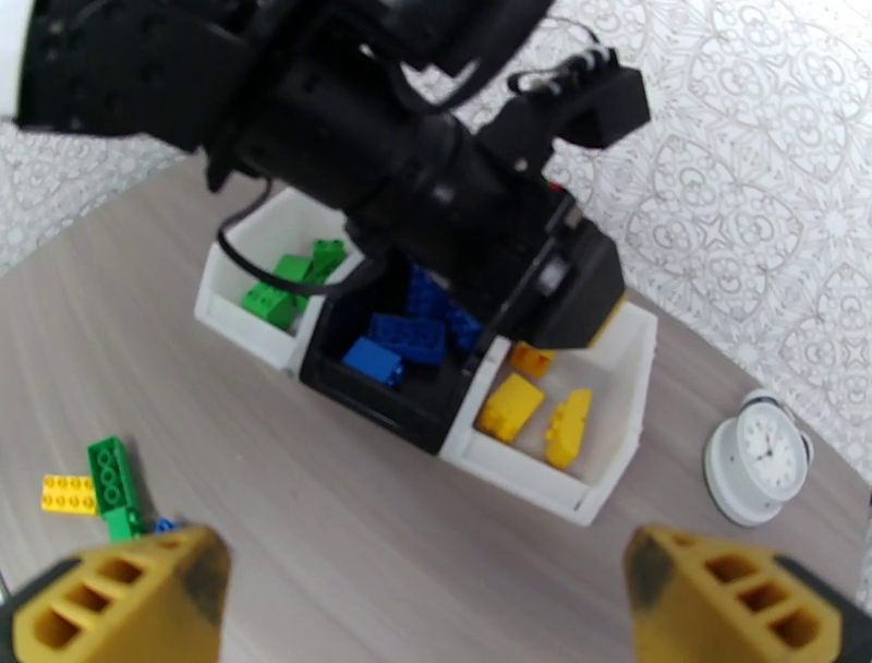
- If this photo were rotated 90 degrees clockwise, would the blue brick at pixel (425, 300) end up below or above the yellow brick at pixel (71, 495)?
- Below
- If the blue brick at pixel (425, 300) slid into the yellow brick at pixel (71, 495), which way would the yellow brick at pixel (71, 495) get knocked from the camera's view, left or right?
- Left
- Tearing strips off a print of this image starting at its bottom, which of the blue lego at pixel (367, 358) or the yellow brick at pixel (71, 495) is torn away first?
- The yellow brick
